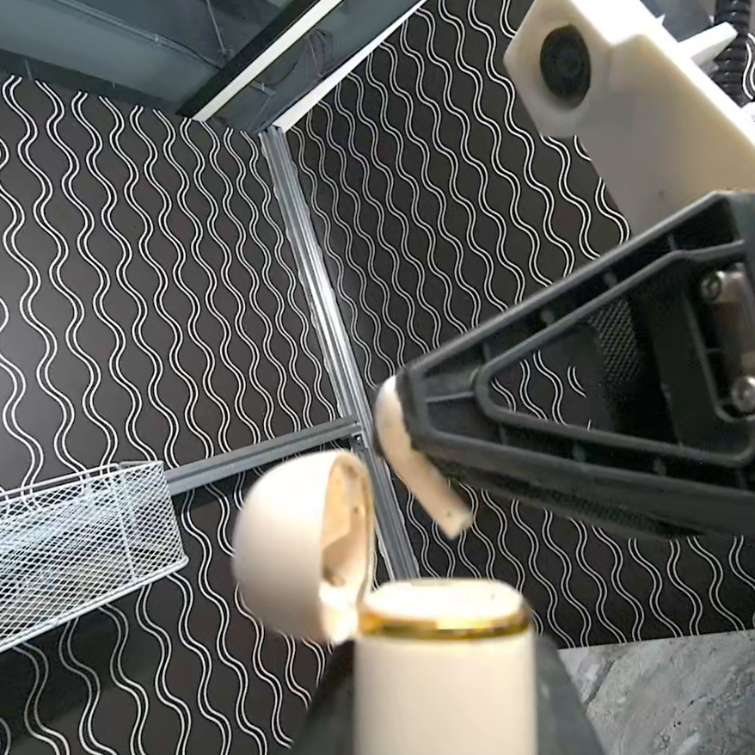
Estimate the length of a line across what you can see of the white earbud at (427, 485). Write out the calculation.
Physical size ≈ 3.0 cm
Edge pixels: (376, 396), (457, 537)
Size in the image = sqrt((457 - 376)^2 + (537 - 396)^2) = 163 px
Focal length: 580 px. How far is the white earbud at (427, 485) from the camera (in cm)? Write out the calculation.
Depth = focal length * physical size / size in the image = 580 * 3.0 / 163 = 10.7 cm
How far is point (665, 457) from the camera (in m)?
0.110
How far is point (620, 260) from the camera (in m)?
0.118
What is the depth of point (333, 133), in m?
1.041
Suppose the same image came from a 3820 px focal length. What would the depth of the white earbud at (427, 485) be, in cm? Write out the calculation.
Depth = focal length * physical size / size in the image = 3820 * 3.0 / 163 = 70.3 cm
